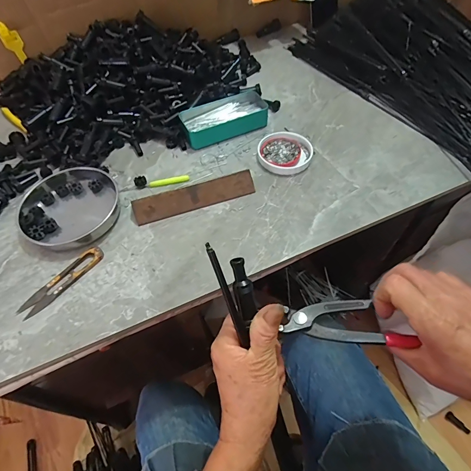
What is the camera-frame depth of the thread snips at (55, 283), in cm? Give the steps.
Edges: (17, 314), (99, 247)
Real size parallel to the image plane ≈ 13.5 cm
Size in pixels = √((99 - 17)² + (314 - 247)²) = 106 px
Focal length ≈ 320 px
Distance = focal length · real size / size in pixels = 320 · 13.5 / 106 = 40.8 cm
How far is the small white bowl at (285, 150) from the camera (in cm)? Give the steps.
Edges: (257, 152), (313, 152)
Real size parallel to the image plane ≈ 9.3 cm
Size in pixels = 313 - 257 = 56 px
Distance = focal length · real size / size in pixels = 320 · 9.3 / 56 = 53.1 cm
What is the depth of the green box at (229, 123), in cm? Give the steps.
Edges: (184, 131), (267, 104)
Real size parallel to the image plane ≈ 15.9 cm
Size in pixels = √((267 - 184)² + (131 - 104)²) = 87 px
Distance = focal length · real size / size in pixels = 320 · 15.9 / 87 = 58.5 cm
